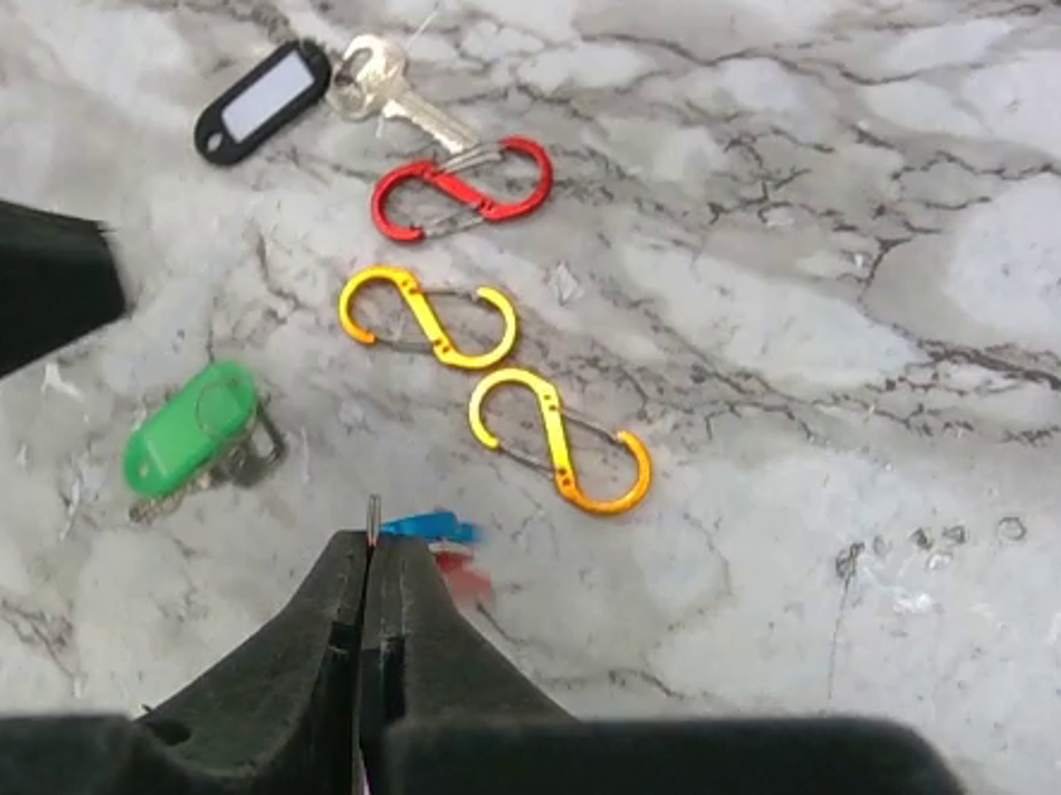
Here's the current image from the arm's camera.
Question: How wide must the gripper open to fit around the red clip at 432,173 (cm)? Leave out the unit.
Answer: 2.0

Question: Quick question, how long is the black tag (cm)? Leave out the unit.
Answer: 4.8

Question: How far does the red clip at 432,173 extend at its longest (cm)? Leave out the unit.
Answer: 5.2

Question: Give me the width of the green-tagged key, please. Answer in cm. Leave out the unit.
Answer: 4.2

